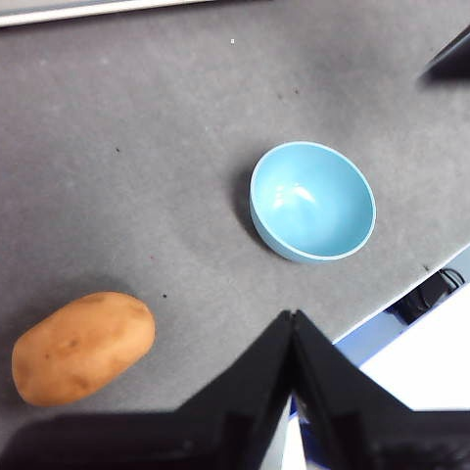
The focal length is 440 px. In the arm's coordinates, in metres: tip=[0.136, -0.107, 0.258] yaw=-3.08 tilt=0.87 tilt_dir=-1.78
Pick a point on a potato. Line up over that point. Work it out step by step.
Potato: at (83, 347)
Where the gripper would land: (193, 422)
Offset right in the picture: about -0.081 m
Offset up in the picture: about 0.040 m
Picture right, in the arm's axes = (cos(yaw), sin(yaw)) = (cos(-3.08), sin(-3.08)) = (-0.998, -0.062)
Picture up, in the arm's axes = (-sin(yaw), cos(yaw)) = (0.062, -0.998)
Move = offset right * picture right + offset up * picture up = -0.081 * (-0.998, -0.062) + 0.040 * (0.062, -0.998) = (0.083, -0.035) m
Target = tip + move = (0.136, -0.107) + (0.083, -0.035) = (0.219, -0.142) m
Length of the move = sqrt(0.083^2 + (-0.035)^2) = 0.090 m
Lined up before the move (within 0.02 m)? 0.090 >= 0.02, so no
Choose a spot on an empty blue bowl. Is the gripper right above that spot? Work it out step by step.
Empty blue bowl: at (312, 201)
Where the gripper would land: (193, 422)
Offset right in the picture: about 0.100 m
Offset up in the picture: about 0.210 m
Picture right, in the arm's axes = (cos(yaw), sin(yaw)) = (cos(-3.08), sin(-3.08)) = (-0.998, -0.062)
Picture up, in the arm's axes = (-sin(yaw), cos(yaw)) = (0.062, -0.998)
Move = offset right * picture right + offset up * picture up = 0.100 * (-0.998, -0.062) + 0.210 * (0.062, -0.998) = (-0.087, -0.216) m
Target = tip + move = (0.136, -0.107) + (-0.087, -0.216) = (0.049, -0.323) m
Length of the move = sqrt((-0.087)^2 + (-0.216)^2) = 0.233 m
Lined up (within 0.02 m)? 0.233 >= 0.02, so no
